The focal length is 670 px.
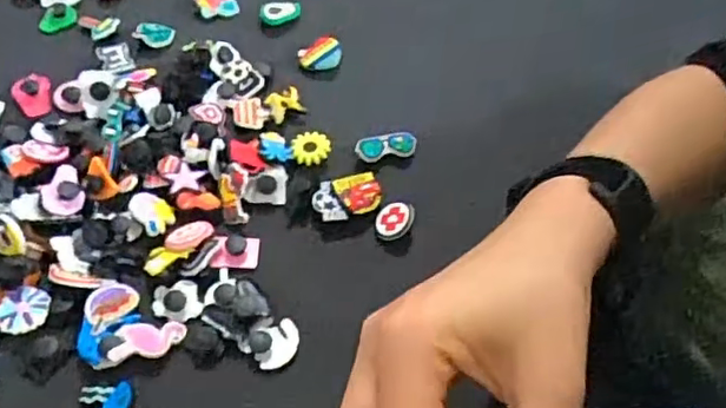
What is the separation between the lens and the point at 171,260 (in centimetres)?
35.5

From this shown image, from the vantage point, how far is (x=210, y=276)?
359 mm

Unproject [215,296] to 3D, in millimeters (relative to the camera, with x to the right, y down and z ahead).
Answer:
(-77, 48, 347)

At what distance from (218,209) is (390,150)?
109 mm

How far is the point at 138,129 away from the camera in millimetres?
413

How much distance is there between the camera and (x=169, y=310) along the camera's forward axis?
0.35 meters

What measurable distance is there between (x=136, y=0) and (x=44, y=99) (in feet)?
0.34

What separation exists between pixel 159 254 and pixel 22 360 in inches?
3.27

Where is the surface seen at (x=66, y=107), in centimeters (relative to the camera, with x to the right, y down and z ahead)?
(-18.8, -6.1, 42.7)

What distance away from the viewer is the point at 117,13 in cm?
47.4

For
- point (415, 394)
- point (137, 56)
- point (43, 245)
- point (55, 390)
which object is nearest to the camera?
point (415, 394)

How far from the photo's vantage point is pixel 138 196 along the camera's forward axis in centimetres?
37.9

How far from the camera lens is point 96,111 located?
42.2cm

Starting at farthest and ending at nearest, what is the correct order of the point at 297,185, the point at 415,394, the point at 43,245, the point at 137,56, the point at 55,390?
1. the point at 137,56
2. the point at 297,185
3. the point at 43,245
4. the point at 55,390
5. the point at 415,394

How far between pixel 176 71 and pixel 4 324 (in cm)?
18.8

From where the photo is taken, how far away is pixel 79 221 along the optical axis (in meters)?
0.37

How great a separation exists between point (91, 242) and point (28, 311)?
0.05 m

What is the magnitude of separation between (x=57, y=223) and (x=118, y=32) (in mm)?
163

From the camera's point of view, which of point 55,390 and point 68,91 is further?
point 68,91

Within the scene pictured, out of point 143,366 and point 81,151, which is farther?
point 81,151

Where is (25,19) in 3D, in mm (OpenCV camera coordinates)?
(-240, -131, 480)

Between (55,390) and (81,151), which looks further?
(81,151)

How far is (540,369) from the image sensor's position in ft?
0.70
